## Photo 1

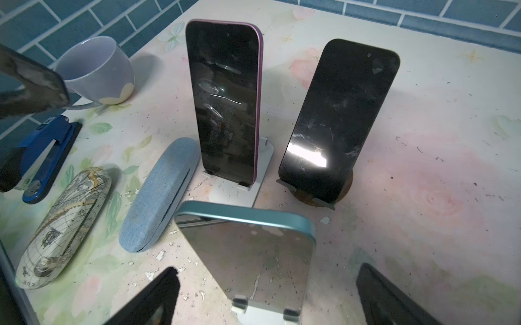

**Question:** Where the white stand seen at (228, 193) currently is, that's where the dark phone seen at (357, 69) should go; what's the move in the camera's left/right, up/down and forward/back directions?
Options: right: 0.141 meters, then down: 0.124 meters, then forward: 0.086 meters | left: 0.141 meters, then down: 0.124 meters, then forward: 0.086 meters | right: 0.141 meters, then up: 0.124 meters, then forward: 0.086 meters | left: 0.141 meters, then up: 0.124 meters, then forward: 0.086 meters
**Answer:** left: 0.141 meters, then down: 0.124 meters, then forward: 0.086 meters

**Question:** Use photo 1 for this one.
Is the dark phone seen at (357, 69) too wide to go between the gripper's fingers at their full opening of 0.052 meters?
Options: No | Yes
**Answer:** Yes

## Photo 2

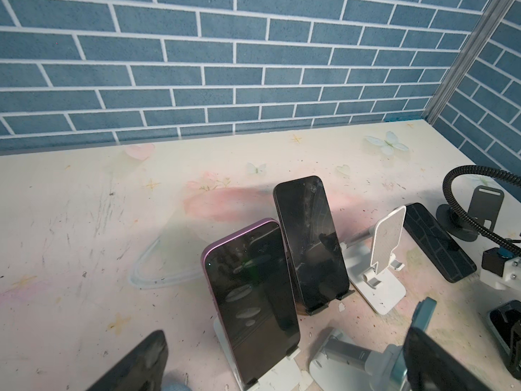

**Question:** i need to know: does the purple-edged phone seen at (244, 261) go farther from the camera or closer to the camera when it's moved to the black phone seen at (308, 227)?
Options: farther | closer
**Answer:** farther

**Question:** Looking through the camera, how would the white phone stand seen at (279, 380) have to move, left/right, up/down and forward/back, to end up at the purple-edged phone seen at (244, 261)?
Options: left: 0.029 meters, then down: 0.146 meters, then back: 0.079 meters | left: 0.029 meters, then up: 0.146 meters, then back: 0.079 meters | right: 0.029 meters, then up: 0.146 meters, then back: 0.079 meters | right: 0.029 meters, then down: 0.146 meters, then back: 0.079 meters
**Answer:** left: 0.029 meters, then up: 0.146 meters, then back: 0.079 meters

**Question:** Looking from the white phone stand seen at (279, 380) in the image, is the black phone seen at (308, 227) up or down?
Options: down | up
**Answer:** up

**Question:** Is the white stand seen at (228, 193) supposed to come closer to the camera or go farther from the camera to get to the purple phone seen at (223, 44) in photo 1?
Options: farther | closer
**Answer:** closer

